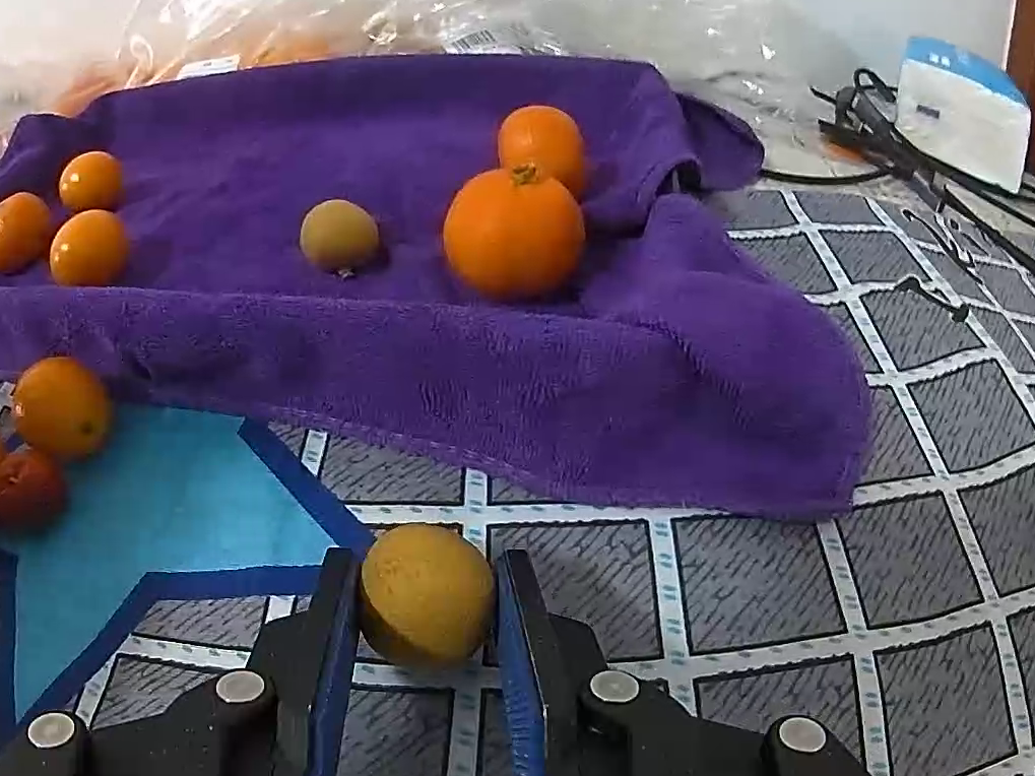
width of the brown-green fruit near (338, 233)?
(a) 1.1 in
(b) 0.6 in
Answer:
a
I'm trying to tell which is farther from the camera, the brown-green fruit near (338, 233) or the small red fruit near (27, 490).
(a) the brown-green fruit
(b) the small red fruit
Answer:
a
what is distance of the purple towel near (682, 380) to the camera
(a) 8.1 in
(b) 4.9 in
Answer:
b
